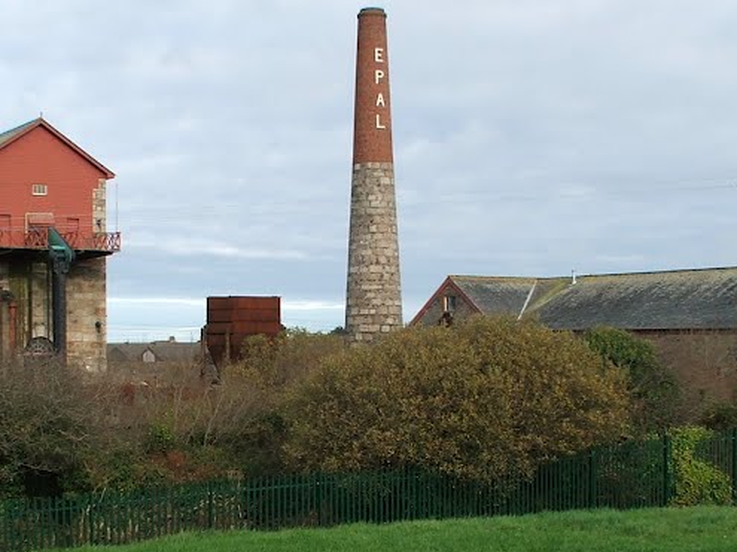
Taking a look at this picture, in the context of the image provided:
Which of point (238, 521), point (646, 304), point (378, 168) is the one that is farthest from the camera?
point (646, 304)

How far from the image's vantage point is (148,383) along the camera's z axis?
71.7ft

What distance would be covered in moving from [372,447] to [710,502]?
260 inches

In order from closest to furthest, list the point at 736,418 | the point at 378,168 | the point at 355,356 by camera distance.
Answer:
the point at 355,356
the point at 736,418
the point at 378,168

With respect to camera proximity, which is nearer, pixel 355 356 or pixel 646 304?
pixel 355 356

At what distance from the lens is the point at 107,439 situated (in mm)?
16719

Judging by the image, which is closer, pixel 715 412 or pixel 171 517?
pixel 171 517

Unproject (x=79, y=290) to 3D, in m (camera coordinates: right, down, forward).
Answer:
(-8.67, 0.45, 32.88)

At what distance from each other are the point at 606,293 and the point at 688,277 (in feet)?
10.6

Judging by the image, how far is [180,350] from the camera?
67.7 meters

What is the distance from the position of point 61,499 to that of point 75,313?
19.5 meters

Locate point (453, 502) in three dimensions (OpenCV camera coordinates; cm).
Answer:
(131, 350, 1697)

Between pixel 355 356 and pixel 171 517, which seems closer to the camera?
pixel 171 517

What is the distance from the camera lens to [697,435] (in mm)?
19369

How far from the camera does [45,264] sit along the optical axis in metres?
32.5

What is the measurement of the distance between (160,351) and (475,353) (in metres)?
53.1

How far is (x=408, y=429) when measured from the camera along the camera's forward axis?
646 inches

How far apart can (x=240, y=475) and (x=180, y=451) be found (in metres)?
1.41

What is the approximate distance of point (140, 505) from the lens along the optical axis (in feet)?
46.6

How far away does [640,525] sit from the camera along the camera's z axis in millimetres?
13073

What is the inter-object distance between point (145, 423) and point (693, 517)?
9.32 meters

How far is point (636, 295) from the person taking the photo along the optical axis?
43.4 meters

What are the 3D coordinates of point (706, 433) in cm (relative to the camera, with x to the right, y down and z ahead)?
(593, 279, 1965)
